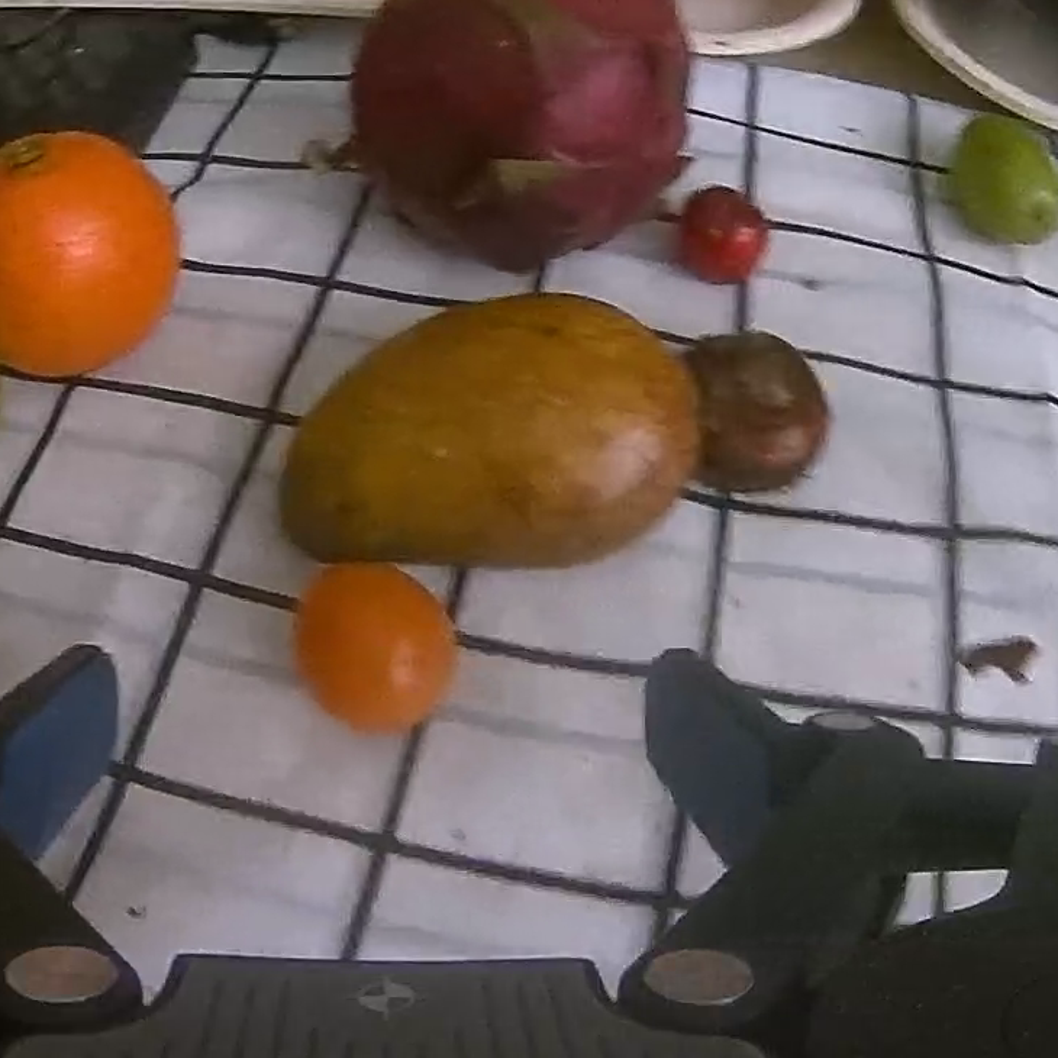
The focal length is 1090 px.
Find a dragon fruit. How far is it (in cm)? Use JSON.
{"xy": [522, 64], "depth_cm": 19.7}
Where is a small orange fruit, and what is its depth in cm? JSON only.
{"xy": [63, 235], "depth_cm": 20.3}
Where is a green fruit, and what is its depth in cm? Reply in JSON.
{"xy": [1005, 181], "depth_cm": 22.9}
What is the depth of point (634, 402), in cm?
17.7
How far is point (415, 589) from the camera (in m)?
0.17
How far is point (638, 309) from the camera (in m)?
0.23
